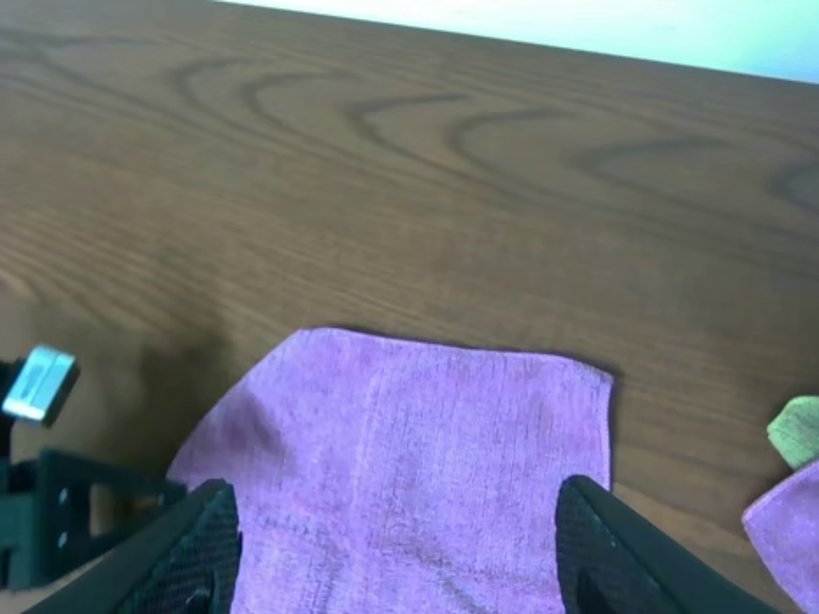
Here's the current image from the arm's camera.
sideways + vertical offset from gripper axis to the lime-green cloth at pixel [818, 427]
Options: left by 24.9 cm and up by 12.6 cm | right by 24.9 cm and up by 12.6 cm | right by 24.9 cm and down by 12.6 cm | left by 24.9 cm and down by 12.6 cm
right by 24.9 cm and down by 12.6 cm
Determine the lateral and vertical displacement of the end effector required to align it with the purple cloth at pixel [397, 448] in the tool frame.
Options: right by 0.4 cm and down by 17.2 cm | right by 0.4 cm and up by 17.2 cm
right by 0.4 cm and down by 17.2 cm
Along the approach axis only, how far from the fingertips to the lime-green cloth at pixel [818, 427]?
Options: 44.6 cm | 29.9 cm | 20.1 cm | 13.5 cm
20.1 cm
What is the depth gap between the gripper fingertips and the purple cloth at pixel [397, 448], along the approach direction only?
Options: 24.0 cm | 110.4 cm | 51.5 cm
24.0 cm
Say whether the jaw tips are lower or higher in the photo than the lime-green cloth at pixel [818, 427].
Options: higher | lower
lower
